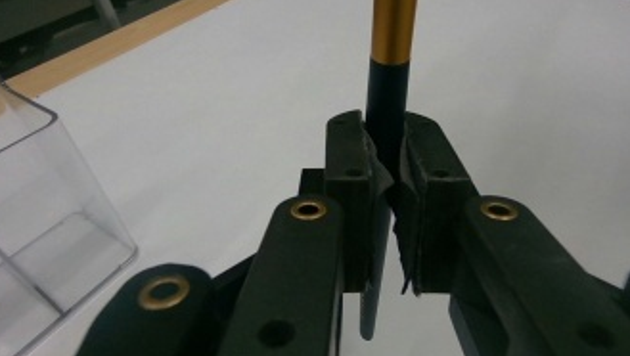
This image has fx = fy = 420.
lens-to-spot at pixel (485, 245) distance = 2.6 in
sensor-to-spot at pixel (280, 278) distance = 2.4 in
the spot at pixel (579, 119) depth = 10.6 in
range to the spot at pixel (292, 140) = 11.1 in
nearer the camera, the spot at pixel (489, 351) or the spot at pixel (609, 198) = the spot at pixel (489, 351)
the spot at pixel (66, 152) z distance from camera = 6.7 in
